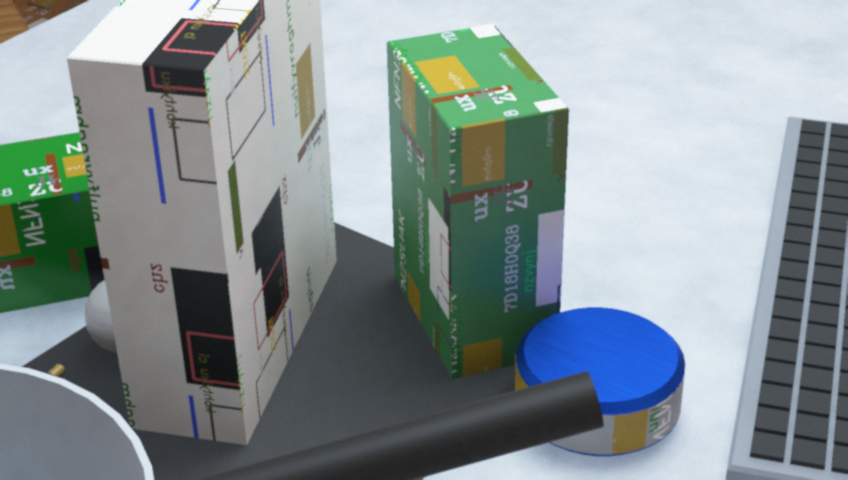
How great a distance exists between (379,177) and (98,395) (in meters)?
0.260

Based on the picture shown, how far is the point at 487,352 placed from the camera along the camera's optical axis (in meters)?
0.760

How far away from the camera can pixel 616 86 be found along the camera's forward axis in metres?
1.037

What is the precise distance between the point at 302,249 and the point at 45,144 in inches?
6.89

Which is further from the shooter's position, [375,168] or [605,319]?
[375,168]

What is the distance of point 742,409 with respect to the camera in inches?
28.30

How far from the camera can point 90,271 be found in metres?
0.823

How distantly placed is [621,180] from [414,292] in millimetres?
195

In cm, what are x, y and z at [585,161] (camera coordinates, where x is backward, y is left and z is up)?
(-95.0, -10.7, 5.2)

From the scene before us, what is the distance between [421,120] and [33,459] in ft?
0.820

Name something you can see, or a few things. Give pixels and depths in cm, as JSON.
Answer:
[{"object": "can", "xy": [617, 369], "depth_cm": 71.2}]

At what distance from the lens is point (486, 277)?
2.405ft

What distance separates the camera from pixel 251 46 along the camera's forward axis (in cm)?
66.2

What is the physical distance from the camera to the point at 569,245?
2.848 ft

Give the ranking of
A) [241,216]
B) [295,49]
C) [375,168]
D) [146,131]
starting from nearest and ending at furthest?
[146,131] < [241,216] < [295,49] < [375,168]

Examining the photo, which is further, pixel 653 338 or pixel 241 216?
pixel 653 338

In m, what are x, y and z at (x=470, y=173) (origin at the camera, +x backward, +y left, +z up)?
(-0.696, -0.022, 0.032)

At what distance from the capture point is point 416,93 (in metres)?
0.722
